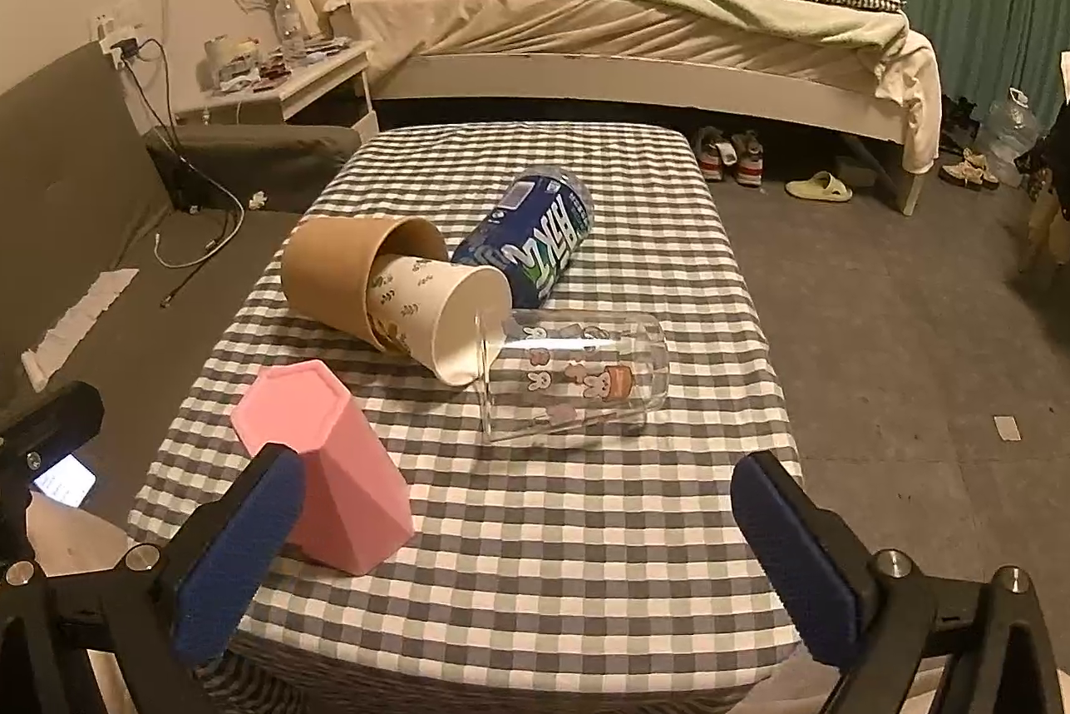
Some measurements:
Q: Treating the image as a 2D array with row 0 at the bottom, is the pink cup at [356, 519] in a higher-numbered row than the brown cup at [328, 256]?
A: no
Q: If image x increased to the left instead, would the x of the blue can at [531, 234] minus the x of the brown cup at [328, 256] be positive or negative?
A: negative
Q: Suppose a sheet of paper hides the photo's left half. Would most of the brown cup at [328, 256] be hidden?
A: yes
Q: Suppose a sheet of paper hides the photo's left half. Would most of the pink cup at [356, 519] be hidden?
A: yes
Q: If you counted objects on each side of the photo's vertical midline, which side's count, right or left, would leave out the pink cup at [356, 519]?
A: right
